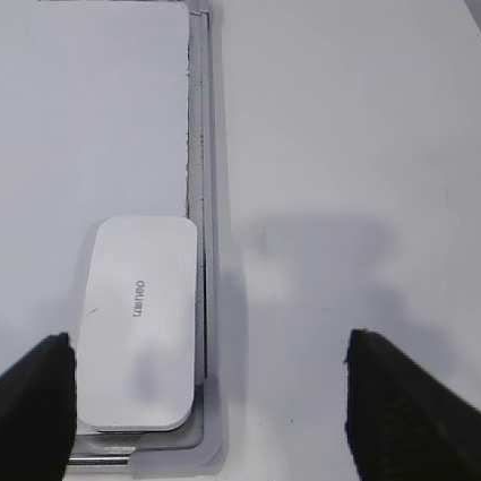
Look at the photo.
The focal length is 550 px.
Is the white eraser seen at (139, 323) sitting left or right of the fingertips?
left
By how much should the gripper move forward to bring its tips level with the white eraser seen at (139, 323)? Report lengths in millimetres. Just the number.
152
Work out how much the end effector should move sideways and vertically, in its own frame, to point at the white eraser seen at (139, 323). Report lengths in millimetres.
left 35 / down 82
